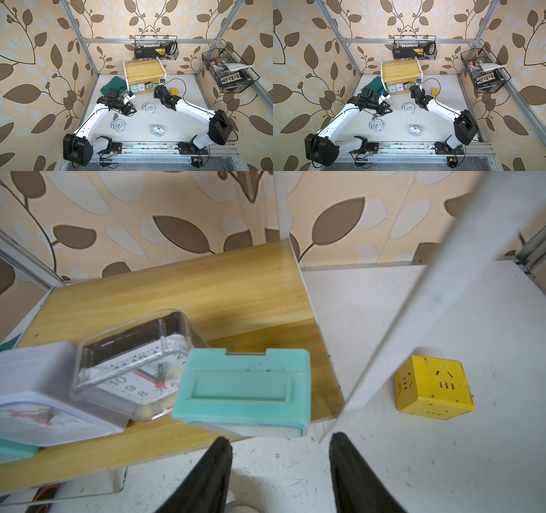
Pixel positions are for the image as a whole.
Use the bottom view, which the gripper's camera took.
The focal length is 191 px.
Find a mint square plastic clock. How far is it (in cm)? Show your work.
Pixel: (242, 390)
Opposite edges: (178, 392), (311, 393)
Size in pixels = sqrt((311 - 178)**2 + (393 - 392)**2) = 133 px
Real size ~ 6.0 cm
Depth = focal length * real size / size in pixels = 191 * 6.0 / 133 = 8.6 cm
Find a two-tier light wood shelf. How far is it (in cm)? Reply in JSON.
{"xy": [192, 289], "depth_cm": 20.8}
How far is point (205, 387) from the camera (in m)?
0.087
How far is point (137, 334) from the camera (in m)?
0.110
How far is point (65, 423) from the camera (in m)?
0.118
